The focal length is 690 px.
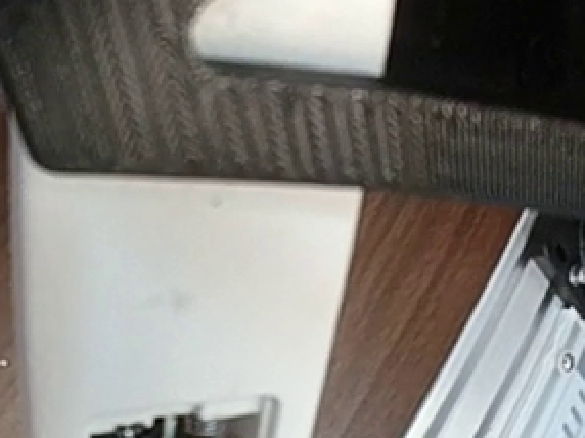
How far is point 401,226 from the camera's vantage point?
28.9 centimetres

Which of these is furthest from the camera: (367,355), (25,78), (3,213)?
(367,355)

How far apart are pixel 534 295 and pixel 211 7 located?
0.318m

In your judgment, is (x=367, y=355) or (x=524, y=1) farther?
(x=367, y=355)

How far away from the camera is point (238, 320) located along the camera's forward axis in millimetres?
70

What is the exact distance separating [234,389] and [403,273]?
220 mm

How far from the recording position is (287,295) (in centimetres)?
7.2

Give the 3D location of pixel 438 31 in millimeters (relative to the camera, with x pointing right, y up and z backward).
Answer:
(18, 23, -82)

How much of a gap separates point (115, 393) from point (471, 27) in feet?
0.199

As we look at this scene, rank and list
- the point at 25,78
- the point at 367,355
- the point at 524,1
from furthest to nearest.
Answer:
the point at 367,355, the point at 524,1, the point at 25,78

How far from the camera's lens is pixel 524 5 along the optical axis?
81 mm

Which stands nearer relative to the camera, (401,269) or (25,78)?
(25,78)

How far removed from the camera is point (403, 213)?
28.9cm

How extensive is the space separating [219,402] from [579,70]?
5.5cm

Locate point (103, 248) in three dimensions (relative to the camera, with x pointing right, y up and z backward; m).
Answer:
(-0.017, -0.003, -0.061)

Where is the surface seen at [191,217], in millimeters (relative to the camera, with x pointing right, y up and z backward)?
(-9, 0, -63)

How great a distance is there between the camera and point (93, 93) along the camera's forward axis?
0.166ft

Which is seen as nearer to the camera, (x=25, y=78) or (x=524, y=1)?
(x=25, y=78)

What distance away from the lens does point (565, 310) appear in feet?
1.157

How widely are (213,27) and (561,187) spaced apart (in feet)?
0.119

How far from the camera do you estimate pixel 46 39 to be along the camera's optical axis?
48 mm

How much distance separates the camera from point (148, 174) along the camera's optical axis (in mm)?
55

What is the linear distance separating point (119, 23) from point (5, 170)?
0.549 feet
